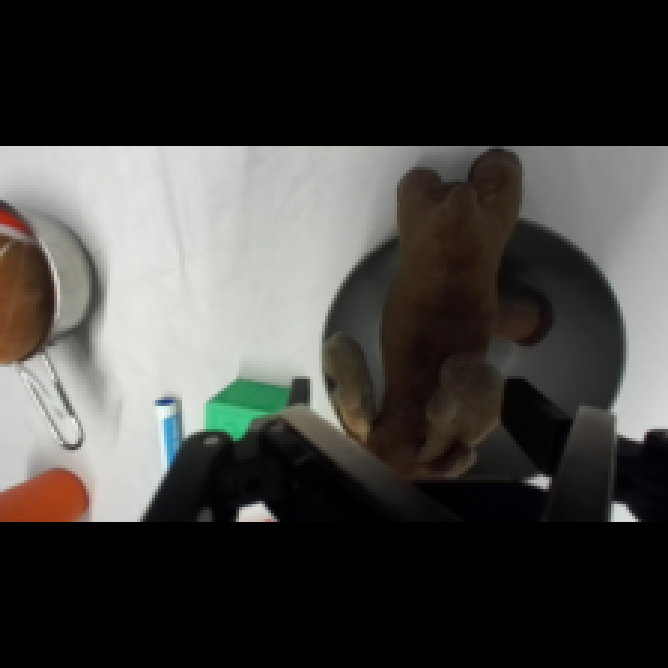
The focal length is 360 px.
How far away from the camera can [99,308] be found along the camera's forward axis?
0.322 meters

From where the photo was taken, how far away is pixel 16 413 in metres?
0.365

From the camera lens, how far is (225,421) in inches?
10.64

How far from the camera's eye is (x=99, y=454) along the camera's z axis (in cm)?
35.9

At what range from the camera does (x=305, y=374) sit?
30.3 cm

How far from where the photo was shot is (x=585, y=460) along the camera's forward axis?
84 mm

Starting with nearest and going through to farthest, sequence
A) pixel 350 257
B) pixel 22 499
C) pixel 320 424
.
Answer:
pixel 320 424
pixel 350 257
pixel 22 499

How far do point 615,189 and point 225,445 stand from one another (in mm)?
288

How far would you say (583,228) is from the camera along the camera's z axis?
247mm

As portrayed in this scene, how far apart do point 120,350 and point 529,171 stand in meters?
0.359

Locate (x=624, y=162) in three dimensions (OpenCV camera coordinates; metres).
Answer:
(0.189, -0.115, 0.235)

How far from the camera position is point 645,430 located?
269mm

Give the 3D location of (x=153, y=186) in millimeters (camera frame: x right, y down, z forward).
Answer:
(-146, -123, 290)

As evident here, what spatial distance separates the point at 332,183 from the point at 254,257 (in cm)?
8.3

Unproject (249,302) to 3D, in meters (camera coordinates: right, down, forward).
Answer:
(-0.071, -0.030, 0.298)

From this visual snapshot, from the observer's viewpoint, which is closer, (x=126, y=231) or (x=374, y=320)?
(x=374, y=320)

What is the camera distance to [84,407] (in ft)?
1.144

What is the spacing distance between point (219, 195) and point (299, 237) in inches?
2.83

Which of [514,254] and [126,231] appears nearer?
[514,254]

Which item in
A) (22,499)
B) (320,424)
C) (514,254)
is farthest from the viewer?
(22,499)

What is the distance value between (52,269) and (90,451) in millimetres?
192

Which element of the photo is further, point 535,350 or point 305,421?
point 535,350

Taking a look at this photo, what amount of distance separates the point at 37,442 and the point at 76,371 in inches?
3.94
